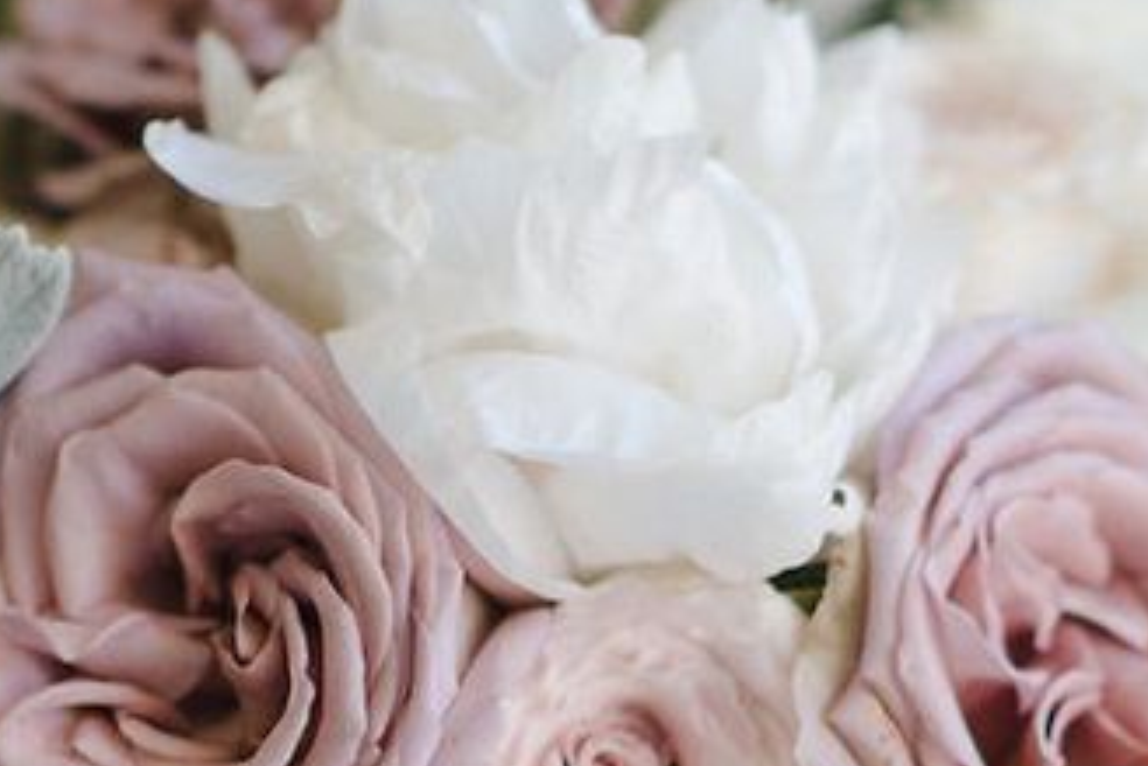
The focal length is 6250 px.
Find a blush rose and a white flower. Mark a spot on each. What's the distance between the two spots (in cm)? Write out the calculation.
Blush rose: at (1107, 690), depth ~ 63.7 cm
White flower: at (586, 250), depth ~ 61.4 cm
Gap across the image ~ 6.8 cm
Depth gap = 63.7 - 61.4 = 2.3 cm
Distance = sqrt(gap across the image**2 + depth gap**2) = sqrt(6.8**2 + 2.3**2) = 7.2 cm
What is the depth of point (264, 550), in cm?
62.7
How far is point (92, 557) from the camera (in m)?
0.625
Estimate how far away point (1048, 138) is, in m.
0.669
